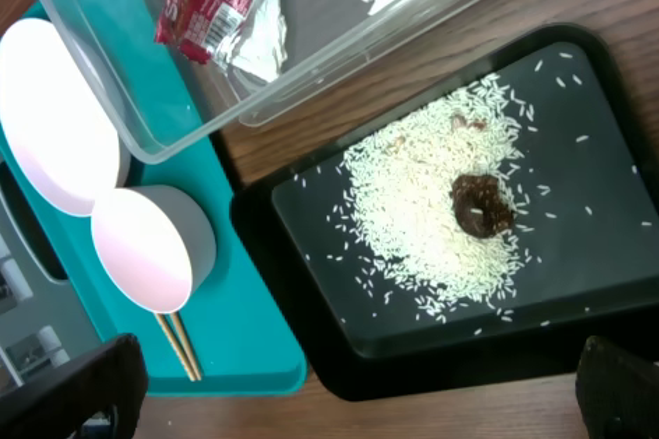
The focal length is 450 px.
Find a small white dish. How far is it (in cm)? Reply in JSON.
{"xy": [150, 225], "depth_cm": 41.3}
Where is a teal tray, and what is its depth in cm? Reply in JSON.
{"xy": [246, 347], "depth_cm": 45.0}
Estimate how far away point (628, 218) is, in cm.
26.0
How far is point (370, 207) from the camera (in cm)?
33.2
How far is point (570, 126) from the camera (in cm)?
25.8
